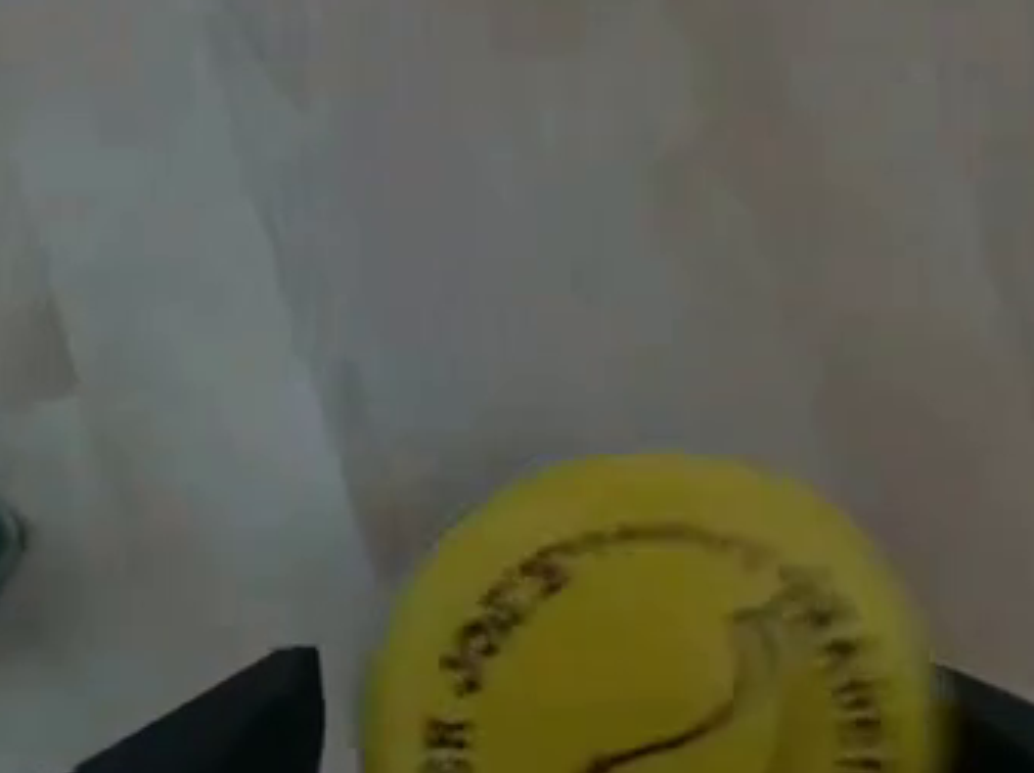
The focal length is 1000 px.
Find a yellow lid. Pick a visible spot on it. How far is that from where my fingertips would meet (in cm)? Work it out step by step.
Where the fingertips would meet: pixel (593, 690), depth ≈ 10.9 cm
Yellow lid: pixel (655, 731), depth ≈ 7.7 cm
Ahead = object depth − fingertip depth = 7.7 − 10.9 = -3.2 cm
Right of the fingertips ≈ 0.2 cm
Down from the fingertips ≈ -0.2 cm
Distance = √(ahead² + right² + down²) = √((-3.2)² + 0.2² + (-0.2)²) = 3.2 cm
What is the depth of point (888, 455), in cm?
18.7
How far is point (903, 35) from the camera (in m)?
0.186
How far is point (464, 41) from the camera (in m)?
0.186
